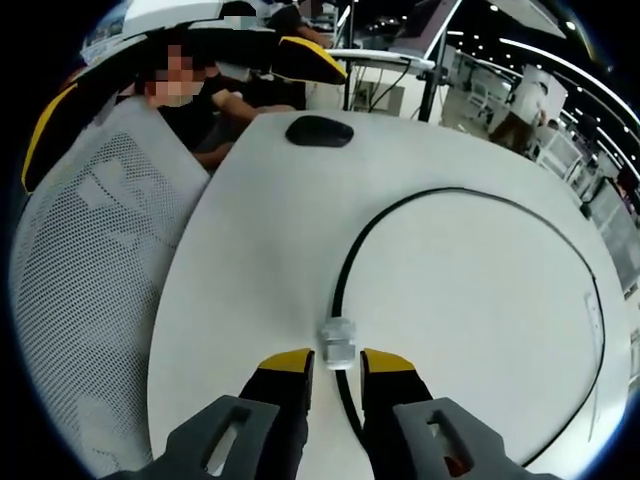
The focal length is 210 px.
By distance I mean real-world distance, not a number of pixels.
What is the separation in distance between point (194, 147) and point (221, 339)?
76.4 centimetres

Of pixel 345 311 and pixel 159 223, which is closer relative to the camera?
pixel 345 311

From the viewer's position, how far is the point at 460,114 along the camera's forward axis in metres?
2.997

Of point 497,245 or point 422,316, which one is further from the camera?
point 497,245

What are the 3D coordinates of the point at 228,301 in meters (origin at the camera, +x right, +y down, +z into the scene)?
(-0.076, 0.040, 0.145)

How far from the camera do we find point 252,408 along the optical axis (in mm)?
51

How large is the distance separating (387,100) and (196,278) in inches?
86.43

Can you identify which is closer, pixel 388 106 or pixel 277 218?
pixel 277 218

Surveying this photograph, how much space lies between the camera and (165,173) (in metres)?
0.177

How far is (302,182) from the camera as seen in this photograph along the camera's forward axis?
0.227 metres

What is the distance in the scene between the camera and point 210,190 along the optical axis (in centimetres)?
21.9

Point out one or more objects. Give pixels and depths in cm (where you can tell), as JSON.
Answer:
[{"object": "cable", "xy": [351, 251]}, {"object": "gland", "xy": [338, 340], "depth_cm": 11.5}, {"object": "grey mesh chair", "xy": [90, 280]}]

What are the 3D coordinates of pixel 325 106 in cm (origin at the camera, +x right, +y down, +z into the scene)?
(-2.9, -113.1, 141.8)

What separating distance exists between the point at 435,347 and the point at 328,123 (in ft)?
0.986

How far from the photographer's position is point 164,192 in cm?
17.8

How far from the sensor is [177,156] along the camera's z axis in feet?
0.625

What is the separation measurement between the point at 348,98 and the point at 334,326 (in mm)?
1417

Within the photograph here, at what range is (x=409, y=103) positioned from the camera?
1.355m
